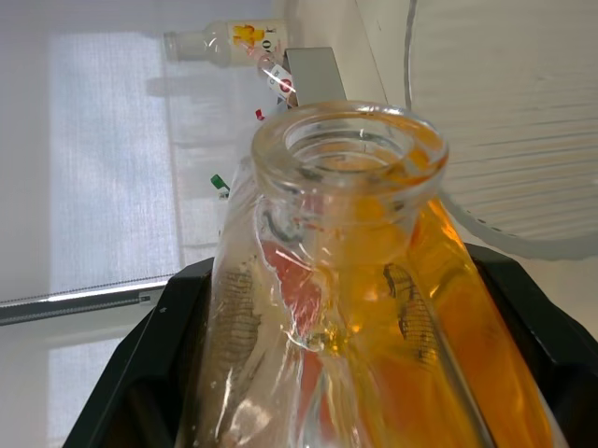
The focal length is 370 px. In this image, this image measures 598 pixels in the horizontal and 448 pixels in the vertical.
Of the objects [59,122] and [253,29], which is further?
[59,122]

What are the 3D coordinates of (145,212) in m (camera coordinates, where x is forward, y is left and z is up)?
(0.731, 0.307, 0.022)

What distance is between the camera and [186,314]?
67 millimetres

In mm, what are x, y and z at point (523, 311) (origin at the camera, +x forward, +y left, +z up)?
(65, -40, -16)

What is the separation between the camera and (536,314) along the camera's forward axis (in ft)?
0.21

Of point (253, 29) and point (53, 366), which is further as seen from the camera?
point (53, 366)

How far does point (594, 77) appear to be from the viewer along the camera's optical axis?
129 millimetres

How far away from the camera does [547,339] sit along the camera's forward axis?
0.06 m

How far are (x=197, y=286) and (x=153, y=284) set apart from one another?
2.430ft

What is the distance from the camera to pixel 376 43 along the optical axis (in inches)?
12.41

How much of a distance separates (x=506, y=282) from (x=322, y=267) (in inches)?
1.40

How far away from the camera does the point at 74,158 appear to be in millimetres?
696

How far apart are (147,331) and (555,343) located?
0.07m

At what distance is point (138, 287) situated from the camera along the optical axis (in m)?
0.72

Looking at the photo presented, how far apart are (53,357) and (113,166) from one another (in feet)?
1.23

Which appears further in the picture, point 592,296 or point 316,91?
point 316,91

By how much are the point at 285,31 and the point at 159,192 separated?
0.40 meters

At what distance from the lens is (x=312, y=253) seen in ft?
0.24

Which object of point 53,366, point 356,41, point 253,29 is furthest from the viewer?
point 53,366

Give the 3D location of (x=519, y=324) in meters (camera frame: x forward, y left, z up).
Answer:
(0.065, -0.039, -0.018)

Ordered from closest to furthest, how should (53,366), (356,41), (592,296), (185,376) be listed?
(185,376) → (592,296) → (356,41) → (53,366)

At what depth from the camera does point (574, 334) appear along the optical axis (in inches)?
2.43
